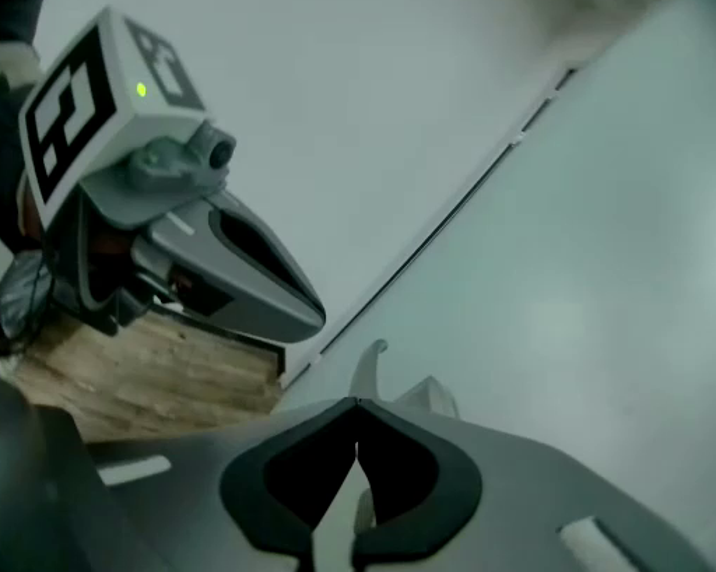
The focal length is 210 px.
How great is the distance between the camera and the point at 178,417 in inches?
23.52

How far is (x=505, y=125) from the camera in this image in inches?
23.37

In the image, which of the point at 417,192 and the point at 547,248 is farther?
the point at 417,192

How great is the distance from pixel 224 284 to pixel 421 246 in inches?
30.24

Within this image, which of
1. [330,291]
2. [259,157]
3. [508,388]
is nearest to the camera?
[508,388]

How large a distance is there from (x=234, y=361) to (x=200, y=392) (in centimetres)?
24.9

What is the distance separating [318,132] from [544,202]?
719 mm

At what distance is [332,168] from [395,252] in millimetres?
388

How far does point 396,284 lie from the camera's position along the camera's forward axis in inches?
31.43

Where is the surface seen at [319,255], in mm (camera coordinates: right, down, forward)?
(-153, -124, 832)

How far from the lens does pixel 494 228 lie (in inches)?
22.61

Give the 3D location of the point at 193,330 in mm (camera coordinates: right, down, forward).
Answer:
(-860, 222, 924)

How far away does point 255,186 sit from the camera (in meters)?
0.655

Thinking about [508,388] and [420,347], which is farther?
[420,347]

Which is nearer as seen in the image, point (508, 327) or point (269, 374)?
point (508, 327)

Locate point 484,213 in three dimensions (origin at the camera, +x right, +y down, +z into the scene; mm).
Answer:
(420, -248, 626)

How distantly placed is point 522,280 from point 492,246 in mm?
146

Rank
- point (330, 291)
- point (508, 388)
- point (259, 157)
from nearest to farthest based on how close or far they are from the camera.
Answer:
point (508, 388)
point (259, 157)
point (330, 291)

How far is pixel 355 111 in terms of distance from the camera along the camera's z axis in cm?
57.7

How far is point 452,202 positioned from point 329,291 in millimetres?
618

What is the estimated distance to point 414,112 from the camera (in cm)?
58.4

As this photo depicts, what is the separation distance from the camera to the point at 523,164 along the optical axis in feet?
1.850

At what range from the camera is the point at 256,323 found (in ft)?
0.291
